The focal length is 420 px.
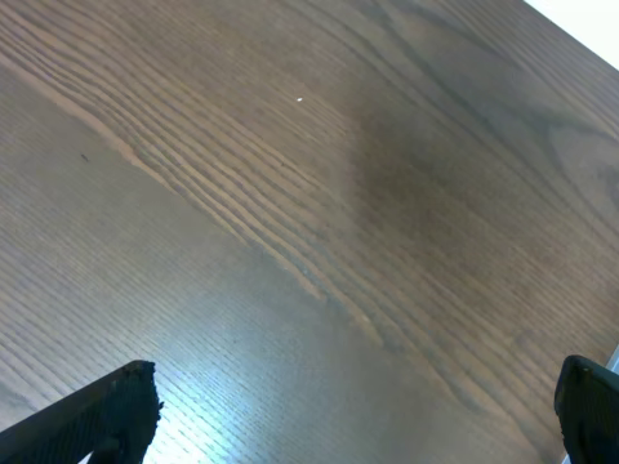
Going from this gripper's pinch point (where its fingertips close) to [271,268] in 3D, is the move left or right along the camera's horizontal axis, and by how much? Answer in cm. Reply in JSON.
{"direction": "left", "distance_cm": 3.9}

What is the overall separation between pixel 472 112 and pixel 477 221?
0.343 feet

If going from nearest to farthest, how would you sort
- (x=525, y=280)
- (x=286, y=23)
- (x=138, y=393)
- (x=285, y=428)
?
(x=138, y=393)
(x=285, y=428)
(x=525, y=280)
(x=286, y=23)

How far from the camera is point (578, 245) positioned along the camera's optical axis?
370 millimetres

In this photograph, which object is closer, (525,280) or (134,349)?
(134,349)

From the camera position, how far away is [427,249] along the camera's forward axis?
1.188 ft

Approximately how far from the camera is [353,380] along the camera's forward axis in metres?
0.342

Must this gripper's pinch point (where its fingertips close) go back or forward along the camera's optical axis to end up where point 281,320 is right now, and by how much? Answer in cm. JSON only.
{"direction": "forward", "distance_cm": 25.2}

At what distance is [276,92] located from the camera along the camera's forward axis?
0.377m

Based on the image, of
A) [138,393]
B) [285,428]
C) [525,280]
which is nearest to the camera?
[138,393]

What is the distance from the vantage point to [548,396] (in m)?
0.348

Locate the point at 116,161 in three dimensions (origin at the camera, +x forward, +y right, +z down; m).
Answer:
(0.360, -0.158, -0.058)

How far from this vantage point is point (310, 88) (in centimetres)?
37.9

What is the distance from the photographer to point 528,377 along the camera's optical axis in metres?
0.350

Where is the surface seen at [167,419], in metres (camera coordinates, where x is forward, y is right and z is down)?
(0.331, -0.109, 0.144)

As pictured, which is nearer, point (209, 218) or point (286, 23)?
point (209, 218)

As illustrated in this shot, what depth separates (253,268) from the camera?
35.2 centimetres

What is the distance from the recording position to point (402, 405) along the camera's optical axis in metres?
0.341

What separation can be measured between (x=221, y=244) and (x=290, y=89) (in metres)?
0.150

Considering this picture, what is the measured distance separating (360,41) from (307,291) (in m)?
0.236

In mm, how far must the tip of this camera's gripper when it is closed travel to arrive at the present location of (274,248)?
264

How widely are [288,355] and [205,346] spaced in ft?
0.215

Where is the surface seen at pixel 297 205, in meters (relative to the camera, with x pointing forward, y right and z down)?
(0.362, -0.010, -0.023)

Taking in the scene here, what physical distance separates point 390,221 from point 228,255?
0.460ft

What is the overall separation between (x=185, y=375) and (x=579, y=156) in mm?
408

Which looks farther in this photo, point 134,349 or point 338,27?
point 338,27

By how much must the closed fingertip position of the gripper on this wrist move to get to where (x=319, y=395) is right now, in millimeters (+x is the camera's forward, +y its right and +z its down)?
(244, 0, 98)
